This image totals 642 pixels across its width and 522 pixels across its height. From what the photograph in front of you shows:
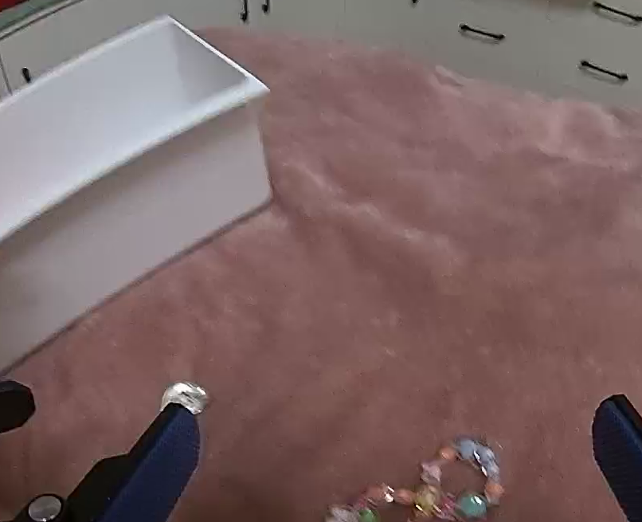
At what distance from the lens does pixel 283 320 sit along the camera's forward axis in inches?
10.95

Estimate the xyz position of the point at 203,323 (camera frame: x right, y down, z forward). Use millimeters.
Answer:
(-70, 37, 283)

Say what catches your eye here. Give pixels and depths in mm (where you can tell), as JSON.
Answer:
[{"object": "ring", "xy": [185, 396]}, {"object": "box", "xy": [80, 179], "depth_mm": 232}]

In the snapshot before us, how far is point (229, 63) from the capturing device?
288mm

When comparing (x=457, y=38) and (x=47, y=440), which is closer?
(x=47, y=440)

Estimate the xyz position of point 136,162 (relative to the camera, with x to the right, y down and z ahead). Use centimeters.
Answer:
(-10.4, -5.4, 25.5)

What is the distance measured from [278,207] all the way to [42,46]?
2.711 ft

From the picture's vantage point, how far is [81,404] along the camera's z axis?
25.0 centimetres

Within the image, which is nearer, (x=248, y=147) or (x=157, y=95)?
(x=248, y=147)

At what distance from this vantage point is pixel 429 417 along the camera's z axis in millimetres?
227

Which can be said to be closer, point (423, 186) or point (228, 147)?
point (228, 147)

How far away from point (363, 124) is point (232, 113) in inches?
5.24

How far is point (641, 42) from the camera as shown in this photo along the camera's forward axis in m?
0.915

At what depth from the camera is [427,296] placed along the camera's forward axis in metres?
0.271

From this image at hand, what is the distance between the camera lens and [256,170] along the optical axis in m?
0.319

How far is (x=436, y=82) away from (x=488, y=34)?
98.3 cm

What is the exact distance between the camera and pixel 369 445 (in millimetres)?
223

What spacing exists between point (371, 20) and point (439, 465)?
1.465 m
